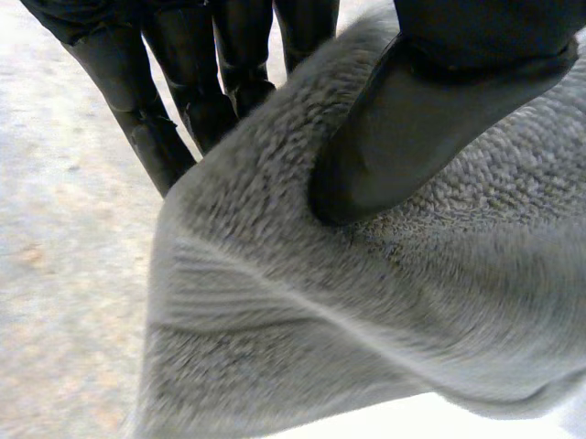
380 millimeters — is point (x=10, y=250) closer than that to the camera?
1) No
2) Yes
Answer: 1
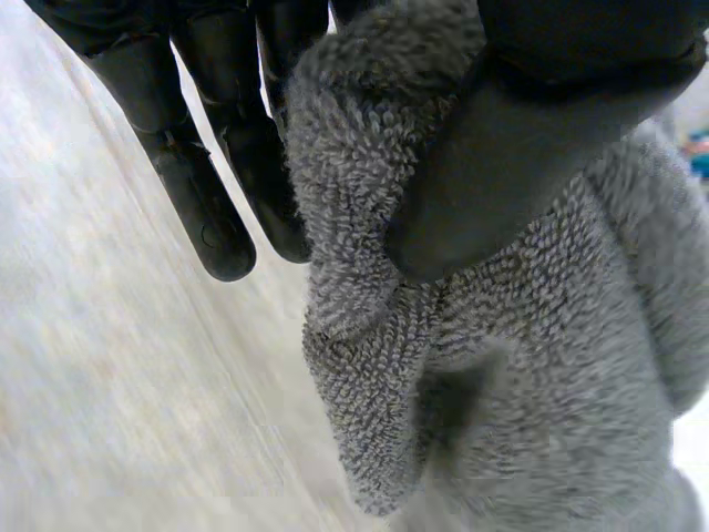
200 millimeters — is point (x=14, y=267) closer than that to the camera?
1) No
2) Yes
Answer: 1
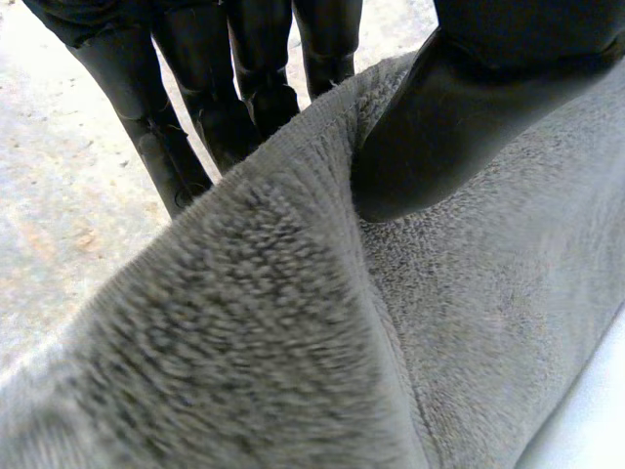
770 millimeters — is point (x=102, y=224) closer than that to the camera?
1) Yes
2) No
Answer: 1
